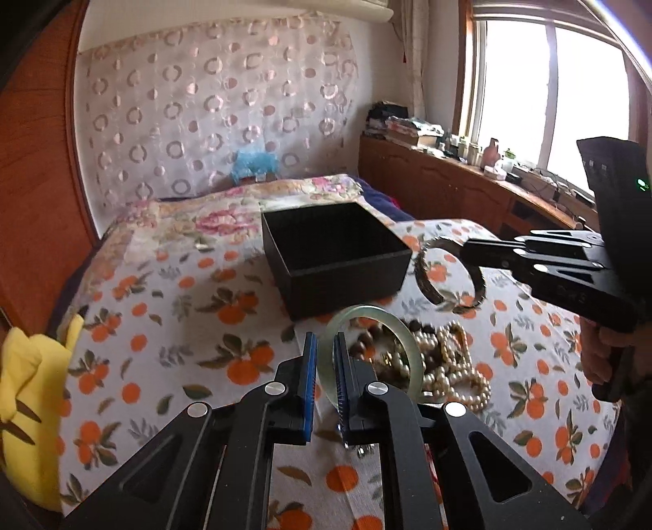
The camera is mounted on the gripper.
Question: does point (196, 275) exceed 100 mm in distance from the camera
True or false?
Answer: true

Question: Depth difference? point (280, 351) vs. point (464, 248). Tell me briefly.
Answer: Around 36 mm, I think.

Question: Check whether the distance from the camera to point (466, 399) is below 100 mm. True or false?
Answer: false

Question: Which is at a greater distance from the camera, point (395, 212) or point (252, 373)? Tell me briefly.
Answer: Point (395, 212), I'd say.

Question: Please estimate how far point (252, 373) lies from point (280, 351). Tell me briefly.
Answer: About 31 mm apart.

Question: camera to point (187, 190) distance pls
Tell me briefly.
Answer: Around 1703 mm.

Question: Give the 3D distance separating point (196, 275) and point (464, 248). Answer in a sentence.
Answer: I'd say 282 mm.

